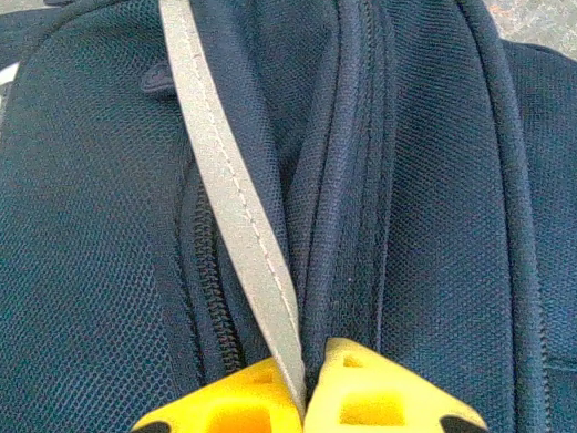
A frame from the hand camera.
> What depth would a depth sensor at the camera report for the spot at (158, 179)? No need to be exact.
About 0.11 m.
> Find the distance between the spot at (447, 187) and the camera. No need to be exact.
About 0.11 m.
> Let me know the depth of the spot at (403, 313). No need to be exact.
About 0.10 m.
